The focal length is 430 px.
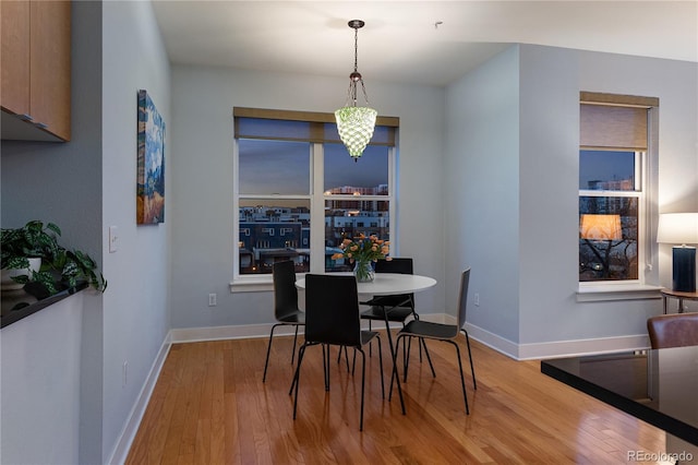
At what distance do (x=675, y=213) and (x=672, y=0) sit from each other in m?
1.92

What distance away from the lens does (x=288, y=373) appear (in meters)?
3.29

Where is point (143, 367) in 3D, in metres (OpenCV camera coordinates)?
(-1.29, 0.84, 2.71)

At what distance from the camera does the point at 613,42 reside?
3.65 meters

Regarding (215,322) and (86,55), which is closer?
(86,55)

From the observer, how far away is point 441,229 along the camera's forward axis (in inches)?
191

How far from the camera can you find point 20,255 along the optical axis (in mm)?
1465

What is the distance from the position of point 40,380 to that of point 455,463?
1.76 metres

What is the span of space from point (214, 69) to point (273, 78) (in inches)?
22.5

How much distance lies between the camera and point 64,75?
65.6 inches

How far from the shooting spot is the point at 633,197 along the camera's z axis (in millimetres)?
4109

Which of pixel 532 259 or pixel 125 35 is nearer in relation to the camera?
pixel 125 35

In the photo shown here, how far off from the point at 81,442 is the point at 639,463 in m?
2.49

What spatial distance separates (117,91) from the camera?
202 centimetres

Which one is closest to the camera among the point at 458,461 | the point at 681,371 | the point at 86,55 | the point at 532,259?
the point at 681,371

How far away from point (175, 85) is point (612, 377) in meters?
4.28

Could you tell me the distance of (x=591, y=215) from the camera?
4055 mm

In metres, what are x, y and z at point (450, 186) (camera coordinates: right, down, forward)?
(1.11, -0.51, 4.70)

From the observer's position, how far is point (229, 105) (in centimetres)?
427

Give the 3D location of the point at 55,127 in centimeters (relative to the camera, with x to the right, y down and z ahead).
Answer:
(-107, -38, 157)

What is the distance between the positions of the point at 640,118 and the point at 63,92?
4.61 metres

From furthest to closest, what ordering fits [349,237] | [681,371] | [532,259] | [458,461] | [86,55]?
[349,237], [532,259], [458,461], [86,55], [681,371]

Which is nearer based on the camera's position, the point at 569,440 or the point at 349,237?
the point at 569,440
